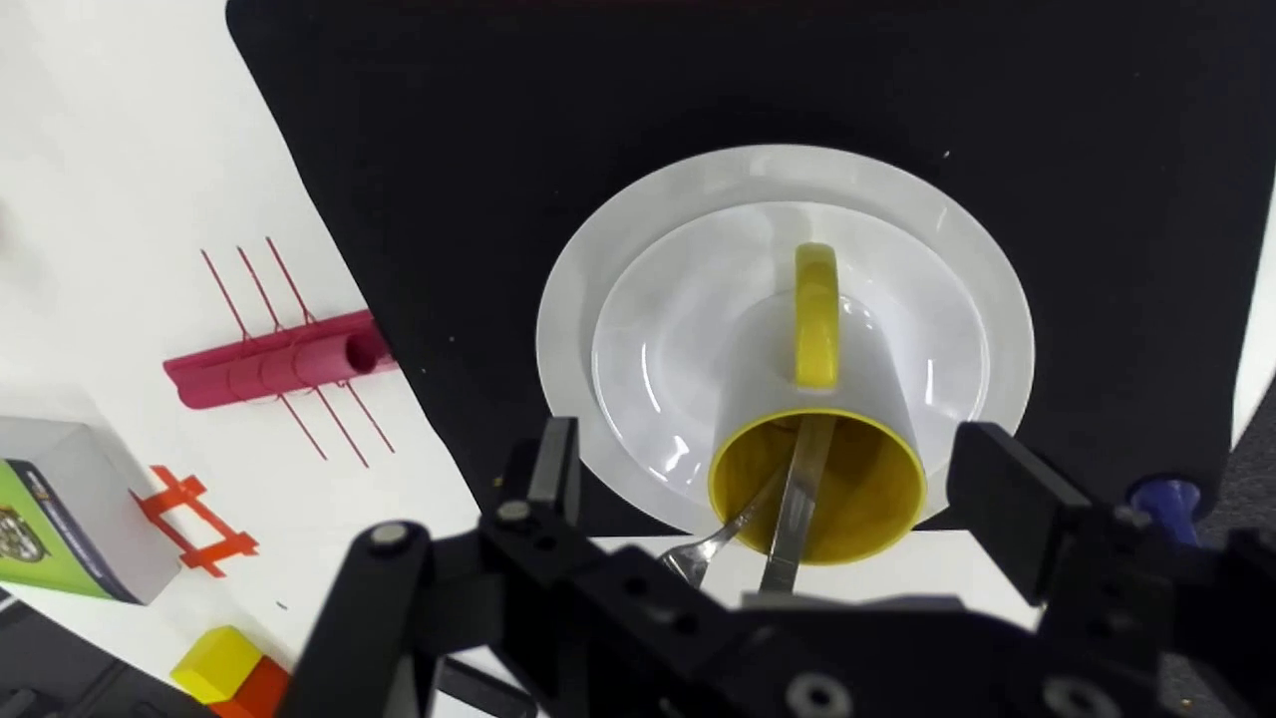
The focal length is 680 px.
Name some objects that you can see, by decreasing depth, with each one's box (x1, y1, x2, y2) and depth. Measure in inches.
- yellow block: [170, 626, 262, 705]; 26.8 in
- green and white box: [0, 417, 180, 604]; 21.9 in
- rolled red cloth: [170, 333, 386, 409]; 16.0 in
- white plate: [592, 202, 989, 522]; 13.7 in
- blue plastic object: [1129, 477, 1200, 545]; 13.5 in
- white plate: [536, 146, 1034, 534]; 13.3 in
- silver knife: [760, 415, 836, 592]; 11.5 in
- black placemat: [228, 0, 1276, 509]; 10.8 in
- white and yellow mug: [708, 243, 926, 564]; 9.6 in

